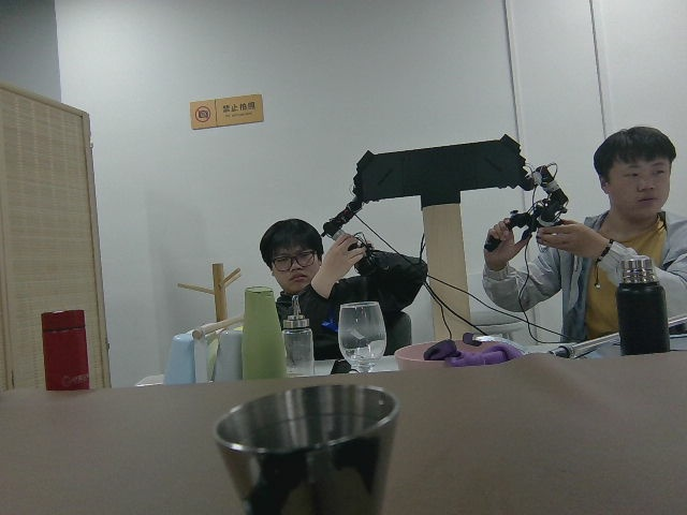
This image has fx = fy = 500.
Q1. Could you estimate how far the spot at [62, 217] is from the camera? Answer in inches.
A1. Depth: 69.2 inches.

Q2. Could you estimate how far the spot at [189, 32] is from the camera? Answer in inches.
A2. Depth: 107.0 inches.

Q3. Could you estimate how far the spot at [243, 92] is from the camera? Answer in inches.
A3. Depth: 105.4 inches.

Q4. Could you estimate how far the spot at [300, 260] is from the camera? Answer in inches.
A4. Depth: 63.7 inches.

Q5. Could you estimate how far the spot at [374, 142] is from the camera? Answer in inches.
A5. Depth: 102.7 inches.

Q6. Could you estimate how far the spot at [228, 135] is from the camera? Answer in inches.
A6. Depth: 105.5 inches.

